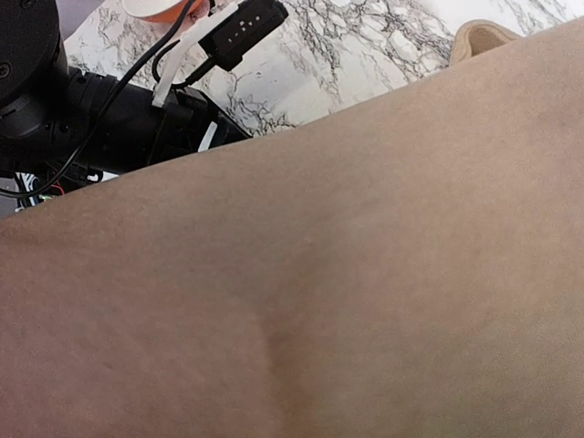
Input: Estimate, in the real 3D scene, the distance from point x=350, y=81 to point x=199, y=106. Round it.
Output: 17 centimetres
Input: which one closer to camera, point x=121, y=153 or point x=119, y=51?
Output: Point x=121, y=153
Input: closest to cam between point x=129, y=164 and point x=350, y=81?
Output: Point x=129, y=164
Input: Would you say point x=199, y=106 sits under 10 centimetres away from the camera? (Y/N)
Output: N
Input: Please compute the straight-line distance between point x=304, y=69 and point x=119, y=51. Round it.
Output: 26 centimetres
